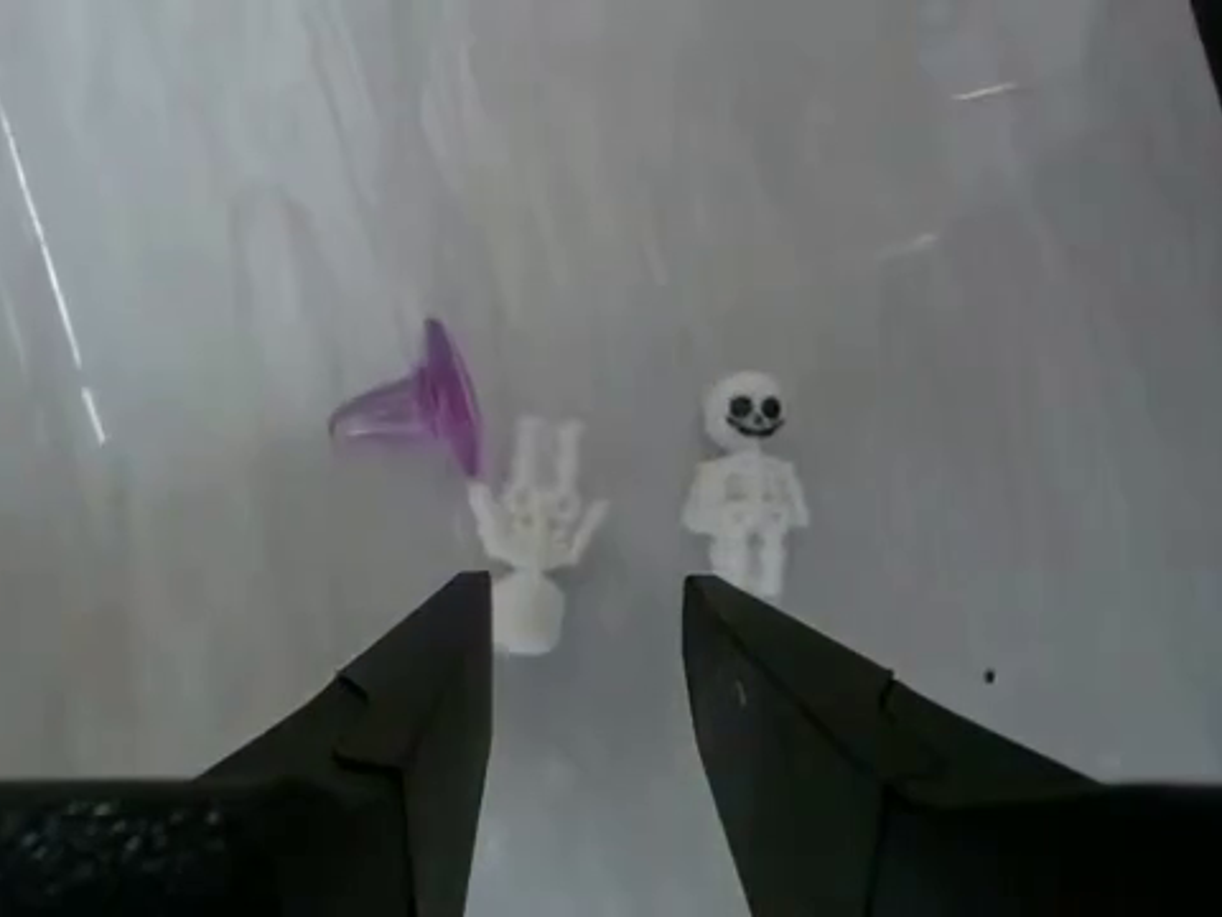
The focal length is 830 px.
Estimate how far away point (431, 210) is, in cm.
13.1
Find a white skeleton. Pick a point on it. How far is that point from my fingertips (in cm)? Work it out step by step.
Where the fingertips would meet: at (593, 611), depth ≈ 11.0 cm
White skeleton: at (747, 480), depth ≈ 13.6 cm
Forward = object depth - fingertip depth = 13.6 - 11.0 = 2.6 cm
Right of the fingertips ≈ 2.8 cm
Down from the fingertips ≈ -1.7 cm
Distance = sqrt(forward^2 + right^2 + down^2) = sqrt(2.6^2 + 2.8^2 + (-1.7)^2) = 4.2 cm
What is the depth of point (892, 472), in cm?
14.6
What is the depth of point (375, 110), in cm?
13.0
